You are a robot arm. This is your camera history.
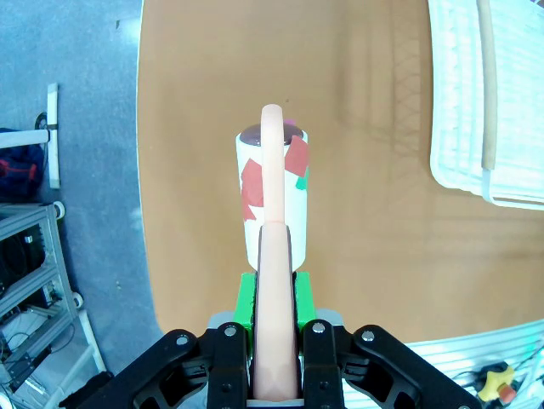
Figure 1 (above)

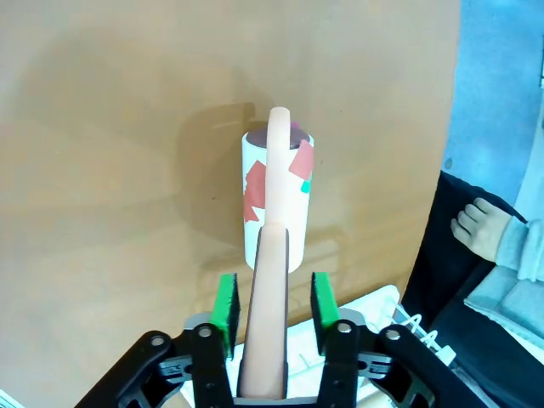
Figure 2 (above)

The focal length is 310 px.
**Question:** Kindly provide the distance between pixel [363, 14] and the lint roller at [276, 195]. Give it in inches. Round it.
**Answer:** ~6 inches

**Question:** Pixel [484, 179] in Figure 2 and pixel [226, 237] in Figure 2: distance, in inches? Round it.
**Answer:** ~96 inches

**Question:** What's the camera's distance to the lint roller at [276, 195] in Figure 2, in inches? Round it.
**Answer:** ~6 inches

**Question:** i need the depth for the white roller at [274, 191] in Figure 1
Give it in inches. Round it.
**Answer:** ~6 inches

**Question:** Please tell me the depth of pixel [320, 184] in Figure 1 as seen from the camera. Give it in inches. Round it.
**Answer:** ~15 inches

